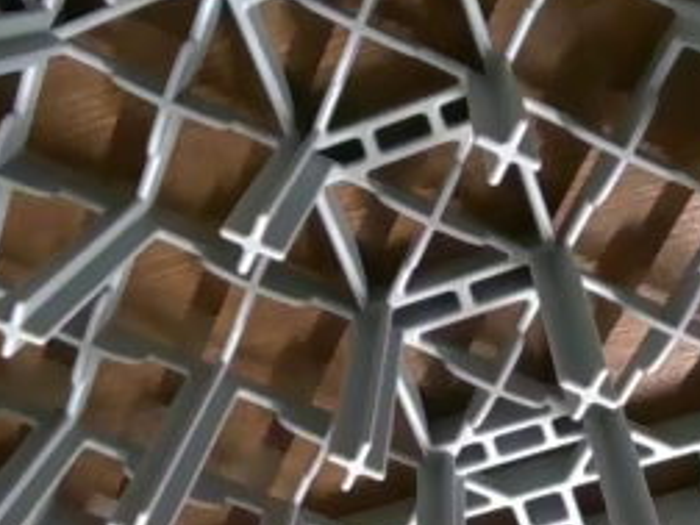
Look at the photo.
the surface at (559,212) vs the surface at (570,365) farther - The surface at (559,212)
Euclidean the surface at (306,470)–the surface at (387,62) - 129 mm
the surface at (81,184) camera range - 265 mm
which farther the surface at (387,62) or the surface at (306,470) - The surface at (306,470)
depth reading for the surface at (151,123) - 266 mm
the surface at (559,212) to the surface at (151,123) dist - 119 mm
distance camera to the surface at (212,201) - 272 mm
